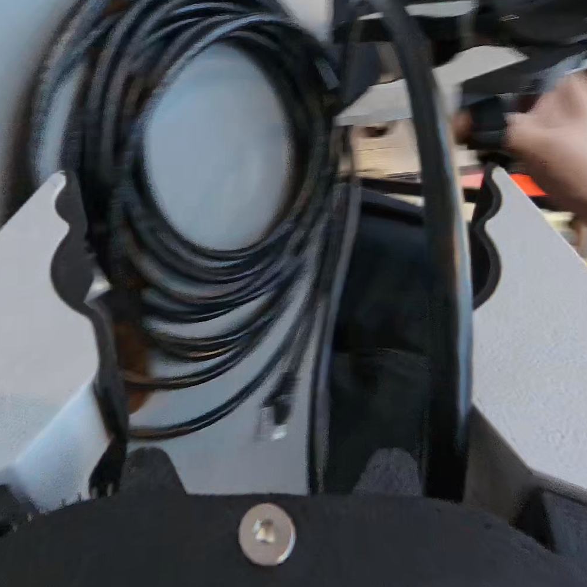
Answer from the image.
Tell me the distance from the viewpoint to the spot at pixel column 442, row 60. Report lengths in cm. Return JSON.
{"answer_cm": 30.1}
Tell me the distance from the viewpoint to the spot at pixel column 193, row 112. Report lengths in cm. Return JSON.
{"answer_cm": 21.7}
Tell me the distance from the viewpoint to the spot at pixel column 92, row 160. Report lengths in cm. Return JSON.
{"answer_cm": 17.6}
